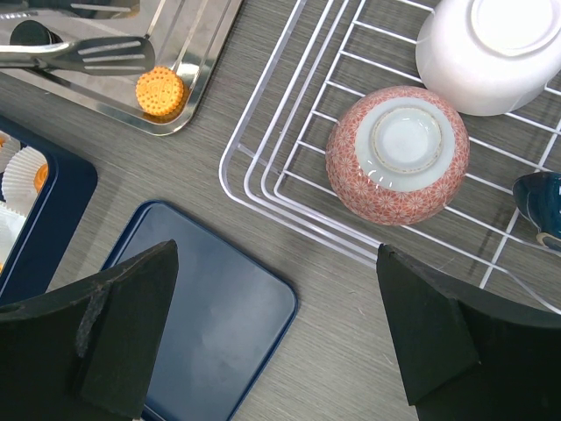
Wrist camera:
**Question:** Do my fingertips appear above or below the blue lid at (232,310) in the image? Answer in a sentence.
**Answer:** The fingertips appear above the blue lid at (232,310) in the image.

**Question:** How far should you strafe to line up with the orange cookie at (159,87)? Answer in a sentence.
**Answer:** Centering the tool tip on the orange cookie at (159,87) calls for a sideways translation of 120 millimeters left.

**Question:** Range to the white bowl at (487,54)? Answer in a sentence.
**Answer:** In this image, the depth of the white bowl at (487,54) is roughly 239 millimeters.

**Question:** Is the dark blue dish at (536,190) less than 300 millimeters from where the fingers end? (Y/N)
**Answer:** Y.

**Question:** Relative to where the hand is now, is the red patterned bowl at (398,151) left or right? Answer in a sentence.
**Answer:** Measured against the claw, the red patterned bowl at (398,151) lies right.

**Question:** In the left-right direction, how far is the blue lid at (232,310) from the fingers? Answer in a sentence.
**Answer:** The lateral shift required before the jaws line up with the blue lid at (232,310) is 44 millimeters left.

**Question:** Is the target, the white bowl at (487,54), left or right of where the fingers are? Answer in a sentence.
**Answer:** The white bowl at (487,54) is positioned to the gripper's right.

